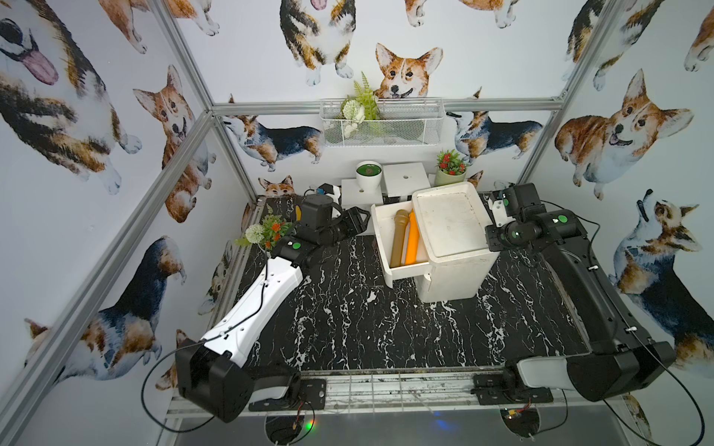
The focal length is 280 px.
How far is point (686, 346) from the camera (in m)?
0.606
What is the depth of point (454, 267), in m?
0.752
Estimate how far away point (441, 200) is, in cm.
89.5
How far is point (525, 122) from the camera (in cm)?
103.3
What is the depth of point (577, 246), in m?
0.472
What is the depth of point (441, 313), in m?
0.899
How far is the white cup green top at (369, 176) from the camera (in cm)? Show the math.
True span ≈ 12.0 cm
Opposite edges: (369, 160), (369, 191)
Span in the image = 191 − 160 = 31 px
Depth = focal length × true span / span in the image = 280 × 12.0 / 31 = 108.4 cm
